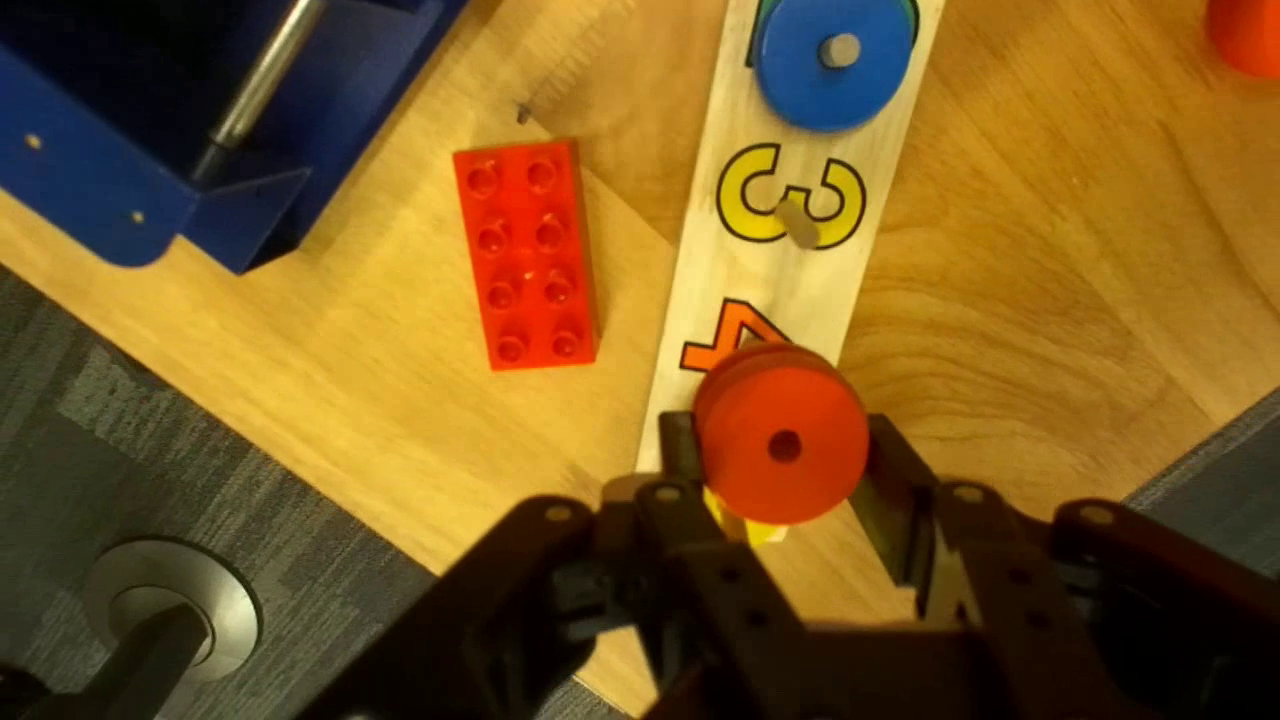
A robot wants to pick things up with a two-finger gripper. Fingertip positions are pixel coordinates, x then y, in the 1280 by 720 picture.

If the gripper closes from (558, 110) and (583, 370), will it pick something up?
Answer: Yes

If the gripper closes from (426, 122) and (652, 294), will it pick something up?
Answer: No

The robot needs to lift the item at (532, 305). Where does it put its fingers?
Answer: [[466, 285], [613, 261]]

